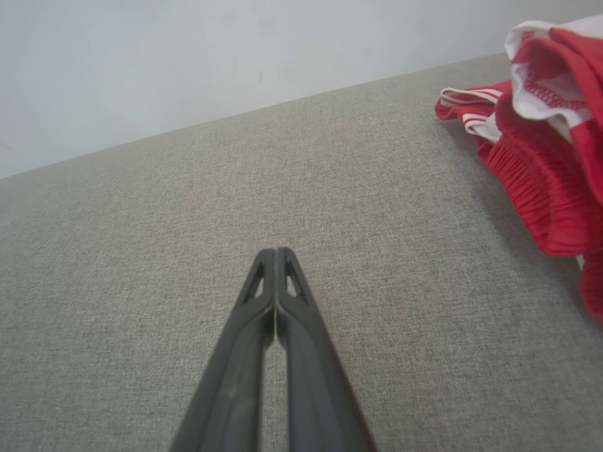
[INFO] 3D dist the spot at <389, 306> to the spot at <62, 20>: 62.0 cm
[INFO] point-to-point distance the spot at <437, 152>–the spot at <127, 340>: 22.4 cm
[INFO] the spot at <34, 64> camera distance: 47.8 cm
